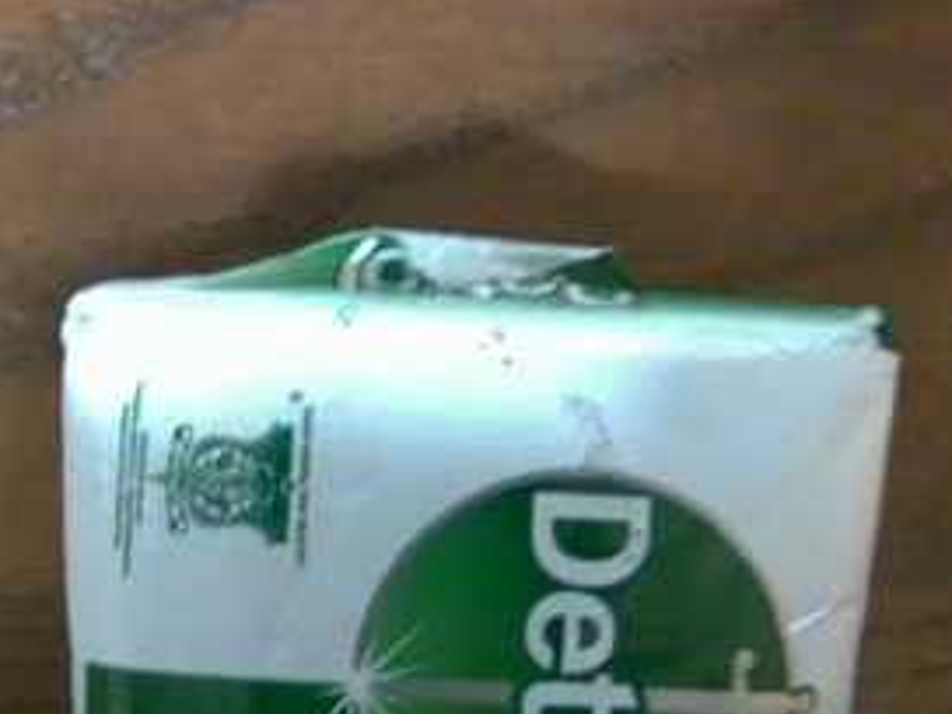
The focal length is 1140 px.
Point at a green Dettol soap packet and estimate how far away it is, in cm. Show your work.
Position in the image: (477, 663)
Opposite edges: (71, 673), (855, 673)
Apparent size = 855 - 71 = 784 px
True size ≈ 5.0 cm
Depth = focal length · true size / apparent size = 1140 · 5.0 / 784 = 7.3 cm
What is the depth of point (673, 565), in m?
0.069
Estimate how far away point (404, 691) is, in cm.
6.9
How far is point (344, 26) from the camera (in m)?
0.097
